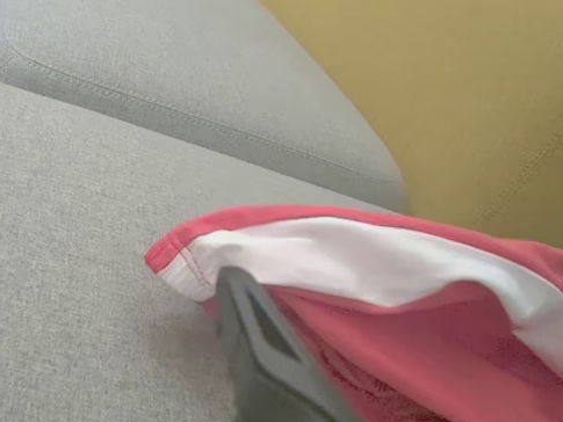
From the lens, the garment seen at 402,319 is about 25.5 cm away.
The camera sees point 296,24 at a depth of 130.2 cm.
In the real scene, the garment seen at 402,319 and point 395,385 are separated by 2.7 cm, point to point.
